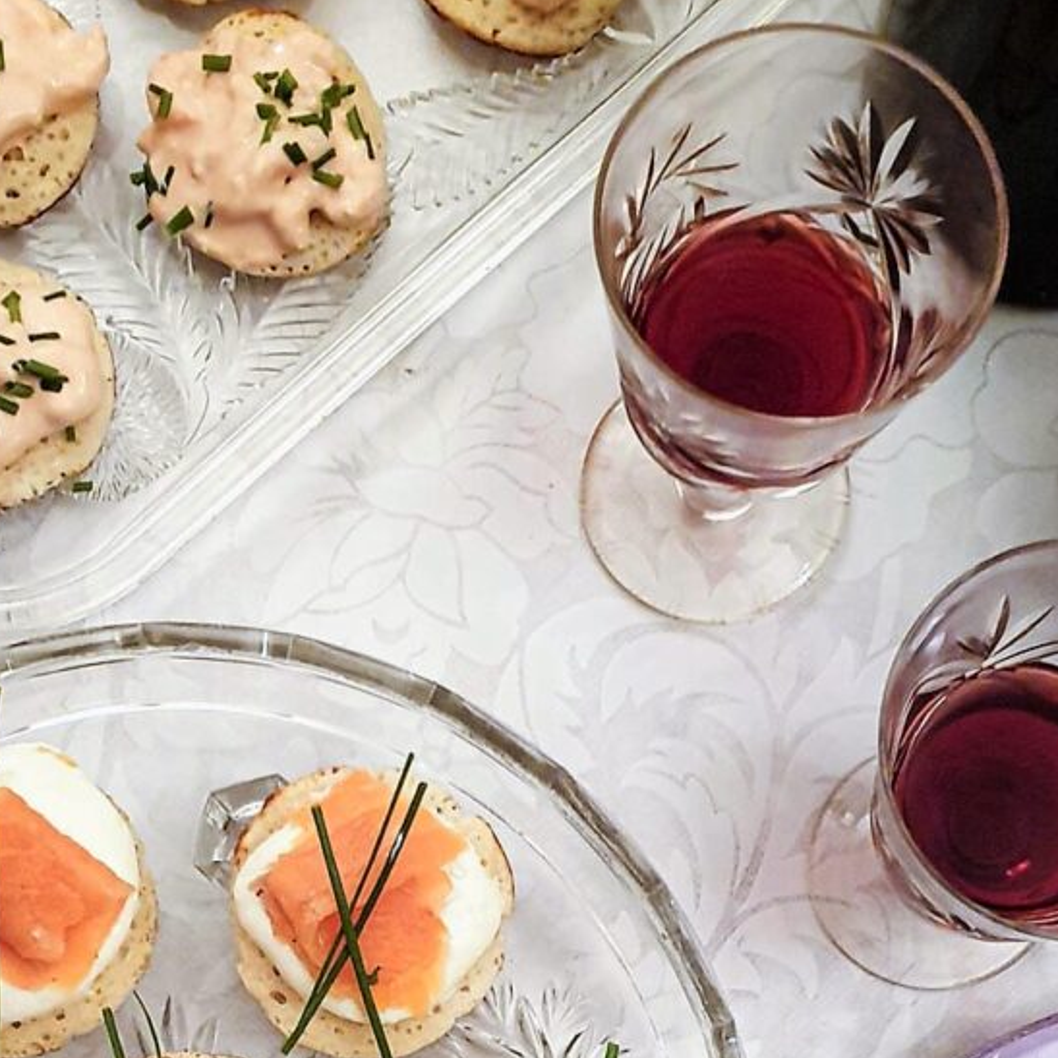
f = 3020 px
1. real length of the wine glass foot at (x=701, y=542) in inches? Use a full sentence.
The estimate for the length of the wine glass foot at (x=701, y=542) is 2.0 inches.
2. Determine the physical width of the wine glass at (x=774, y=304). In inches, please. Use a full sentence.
The width of the wine glass at (x=774, y=304) is 2.8 inches.
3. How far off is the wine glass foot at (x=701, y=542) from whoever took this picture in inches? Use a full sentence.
The wine glass foot at (x=701, y=542) appears at a camera distance of 24.3 inches.
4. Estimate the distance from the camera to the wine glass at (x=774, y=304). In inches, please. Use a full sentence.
The range from the camera to the wine glass at (x=774, y=304) is 23.2 inches.
